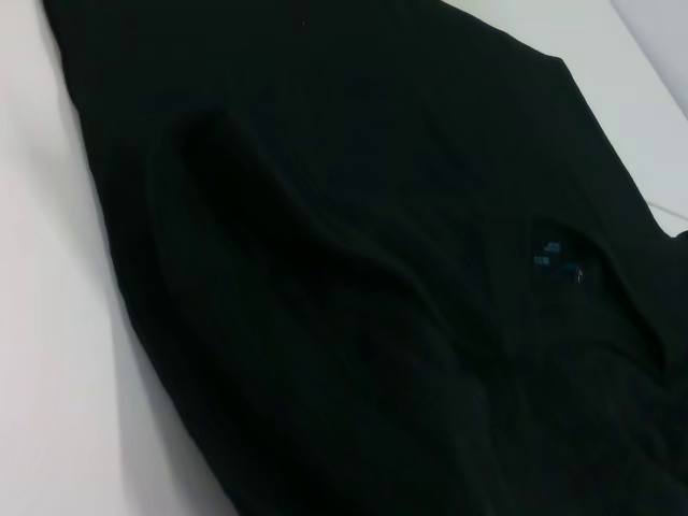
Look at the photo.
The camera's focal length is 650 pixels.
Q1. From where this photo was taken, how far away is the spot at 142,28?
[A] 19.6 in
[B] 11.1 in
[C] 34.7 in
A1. B

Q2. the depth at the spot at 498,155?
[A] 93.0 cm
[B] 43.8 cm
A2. B

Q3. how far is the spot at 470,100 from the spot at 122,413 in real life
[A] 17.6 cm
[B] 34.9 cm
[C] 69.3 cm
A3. B

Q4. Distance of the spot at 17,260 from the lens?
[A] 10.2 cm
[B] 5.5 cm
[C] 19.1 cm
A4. C

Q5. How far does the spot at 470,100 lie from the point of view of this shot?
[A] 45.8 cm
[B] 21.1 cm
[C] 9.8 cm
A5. A

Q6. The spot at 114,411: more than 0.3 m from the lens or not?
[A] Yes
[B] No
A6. B

